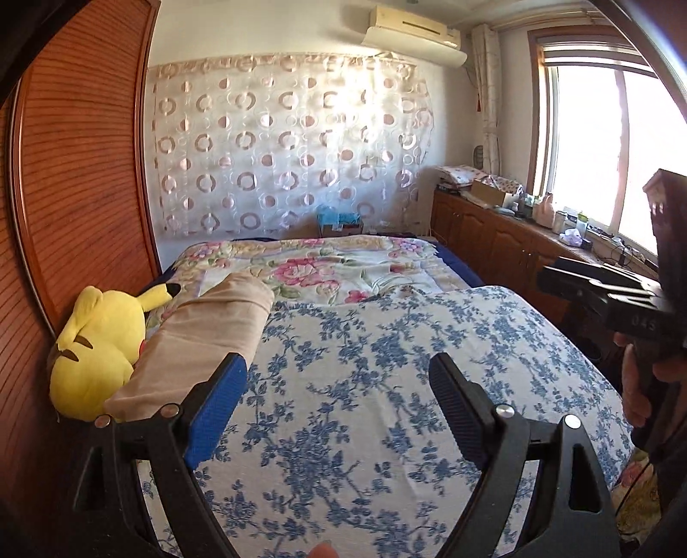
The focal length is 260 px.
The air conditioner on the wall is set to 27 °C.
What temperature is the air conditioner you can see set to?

The air conditioner is set to 27 °C.

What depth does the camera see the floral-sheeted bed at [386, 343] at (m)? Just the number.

0.36

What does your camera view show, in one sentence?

It shows a bedroom with a large bed in floral bedding, a yellow plush toy, wooden cabinets by a bright window, and black gripper jaws in the foreground.

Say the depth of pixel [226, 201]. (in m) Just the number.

1.79

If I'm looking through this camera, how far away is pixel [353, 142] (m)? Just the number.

1.78

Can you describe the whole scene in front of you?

I'm looking at a bedroom where a large bed is covered with a blue-and-white floral sheet and a colourful flowered quilt, with a yellow plush toy and a beige pillow on the left. Wooden cabinets with assorted items on top run beneath a bright window on the right, and a curtain with circle patterns hangs on the back wall below an air conditioner. Black gripper jaws are in the foreground, and a hand holds another black device at the right edge.

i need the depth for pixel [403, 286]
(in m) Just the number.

1.04

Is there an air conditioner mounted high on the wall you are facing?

Yes, there is an air conditioner high on the wall.

